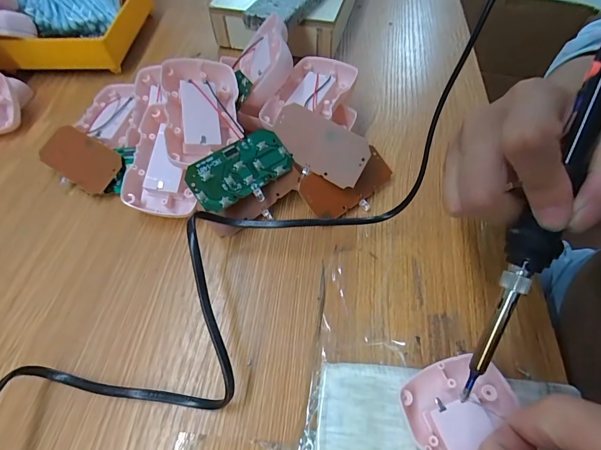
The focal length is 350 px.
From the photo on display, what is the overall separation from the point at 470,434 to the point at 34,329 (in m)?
0.254

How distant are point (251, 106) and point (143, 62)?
0.796 feet

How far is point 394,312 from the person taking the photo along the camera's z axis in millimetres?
219

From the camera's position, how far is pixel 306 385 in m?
0.196

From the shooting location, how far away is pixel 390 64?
36.7 cm

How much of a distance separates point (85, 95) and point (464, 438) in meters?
0.427

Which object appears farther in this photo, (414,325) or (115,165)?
(115,165)

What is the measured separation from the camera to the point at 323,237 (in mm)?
254

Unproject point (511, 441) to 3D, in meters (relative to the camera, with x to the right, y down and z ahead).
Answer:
(0.088, 0.090, 0.143)

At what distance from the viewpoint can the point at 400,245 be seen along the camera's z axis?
0.246 m

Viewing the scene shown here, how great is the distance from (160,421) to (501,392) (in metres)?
0.178

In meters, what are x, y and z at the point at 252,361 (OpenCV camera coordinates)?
(-0.028, 0.080, 0.206)

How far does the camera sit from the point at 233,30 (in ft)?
1.231

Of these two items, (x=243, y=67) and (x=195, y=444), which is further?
(x=243, y=67)

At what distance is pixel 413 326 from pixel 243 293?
110 millimetres

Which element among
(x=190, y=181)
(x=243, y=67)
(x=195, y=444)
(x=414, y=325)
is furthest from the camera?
(x=243, y=67)

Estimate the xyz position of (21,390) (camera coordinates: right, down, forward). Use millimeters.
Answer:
(-156, 93, 201)

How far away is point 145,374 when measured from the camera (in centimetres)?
20.5

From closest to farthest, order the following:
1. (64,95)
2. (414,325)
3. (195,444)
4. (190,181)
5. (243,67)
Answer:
(195,444) < (414,325) < (190,181) < (243,67) < (64,95)

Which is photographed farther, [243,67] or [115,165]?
[243,67]

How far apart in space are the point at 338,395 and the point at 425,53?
0.362 meters

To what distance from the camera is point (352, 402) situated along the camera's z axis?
0.186 metres

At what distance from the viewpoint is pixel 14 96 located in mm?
328
